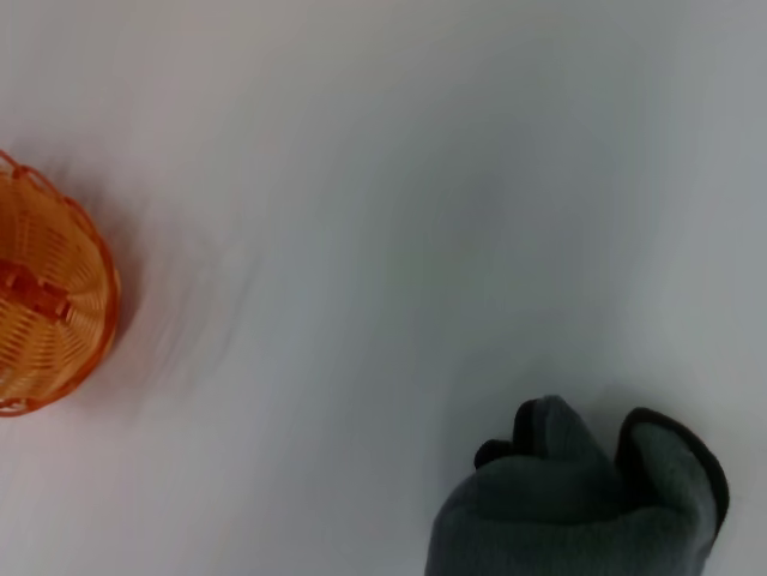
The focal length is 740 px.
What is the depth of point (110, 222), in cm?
33.6
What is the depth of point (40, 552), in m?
0.336
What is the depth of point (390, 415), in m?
0.318
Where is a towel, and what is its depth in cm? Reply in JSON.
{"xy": [589, 504], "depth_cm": 25.4}
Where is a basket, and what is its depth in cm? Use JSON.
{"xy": [48, 305], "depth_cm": 30.6}
